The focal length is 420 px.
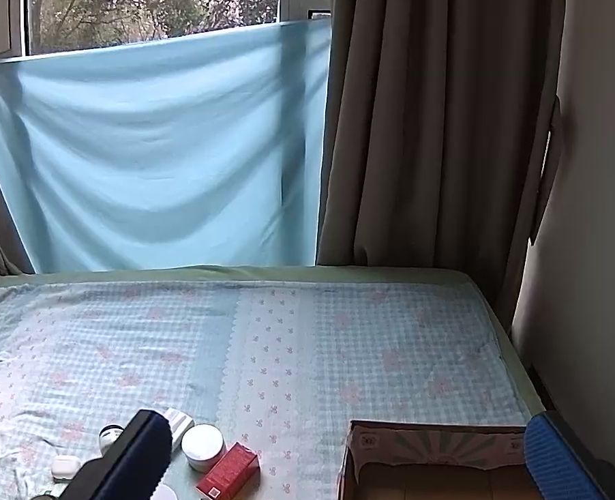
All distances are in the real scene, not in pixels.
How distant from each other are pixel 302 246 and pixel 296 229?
0.205ft

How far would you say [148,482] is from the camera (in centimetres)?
9.0

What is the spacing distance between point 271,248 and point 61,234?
2.498 ft

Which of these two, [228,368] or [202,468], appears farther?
[228,368]

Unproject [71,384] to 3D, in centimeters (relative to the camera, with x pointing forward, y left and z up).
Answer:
(73.6, 49.7, -26.0)

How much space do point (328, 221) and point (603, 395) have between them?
2.554 ft

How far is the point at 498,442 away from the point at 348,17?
88.1 cm

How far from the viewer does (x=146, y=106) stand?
43.91 inches

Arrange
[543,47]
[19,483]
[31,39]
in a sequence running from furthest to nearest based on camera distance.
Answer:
[31,39]
[543,47]
[19,483]

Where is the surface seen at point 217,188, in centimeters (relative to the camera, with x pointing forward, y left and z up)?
(123.7, 27.0, 18.7)

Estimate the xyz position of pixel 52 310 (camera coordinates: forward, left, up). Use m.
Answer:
(0.947, 0.675, -0.138)

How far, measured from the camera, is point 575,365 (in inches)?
30.59

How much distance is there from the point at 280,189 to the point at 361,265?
1.094ft

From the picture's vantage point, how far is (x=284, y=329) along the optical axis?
2.884 ft

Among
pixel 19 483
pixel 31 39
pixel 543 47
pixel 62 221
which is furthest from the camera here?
pixel 62 221

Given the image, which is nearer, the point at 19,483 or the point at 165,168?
the point at 19,483

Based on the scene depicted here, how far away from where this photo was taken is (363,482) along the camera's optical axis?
54.9cm

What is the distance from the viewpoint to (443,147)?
0.98 metres

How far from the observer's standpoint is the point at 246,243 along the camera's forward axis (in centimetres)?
132.2

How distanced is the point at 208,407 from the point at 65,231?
96.7 centimetres

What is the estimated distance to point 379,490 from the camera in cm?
53.5

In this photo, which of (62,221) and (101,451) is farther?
(62,221)

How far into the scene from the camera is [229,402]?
710 millimetres
